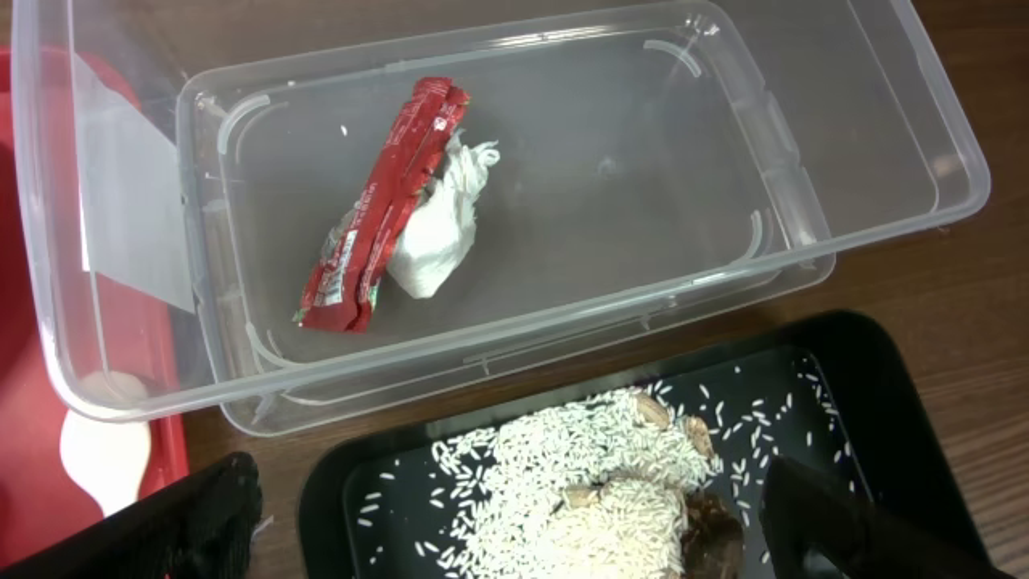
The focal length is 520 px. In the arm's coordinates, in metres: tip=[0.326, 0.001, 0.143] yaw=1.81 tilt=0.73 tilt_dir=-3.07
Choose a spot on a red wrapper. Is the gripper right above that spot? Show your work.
Red wrapper: at (338, 299)
Going straight down, the gripper lands at: (461, 458)
Error right in the image ≈ -0.054 m
Error up in the image ≈ 0.062 m
Image right, in the arm's axes = (cos(yaw), sin(yaw)) = (cos(1.81), sin(1.81)) = (-0.237, 0.972)
Image up, in the arm's axes = (-sin(yaw), cos(yaw)) = (-0.972, -0.237)
Move = error right × image right + error up × image up = -0.054 × (-0.237, 0.972) + 0.062 × (-0.972, -0.237) = (-0.047, -0.067) m
Goal = tip + move = (0.326, 0.001) + (-0.047, -0.067) = (0.279, -0.066) m
Length of the move = √((-0.047)² + (-0.067)²) = 0.082 m
Lined up (within 0.02 m)? 0.082 ≥ 0.02, so no
